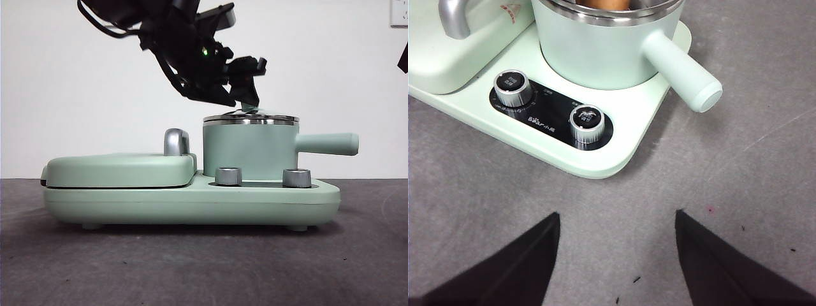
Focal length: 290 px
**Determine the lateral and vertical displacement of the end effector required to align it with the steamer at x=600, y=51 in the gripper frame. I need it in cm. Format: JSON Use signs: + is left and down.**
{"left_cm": 1.6, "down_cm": -6.2}

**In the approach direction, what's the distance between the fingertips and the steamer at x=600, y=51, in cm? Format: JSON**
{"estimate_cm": 18.0}

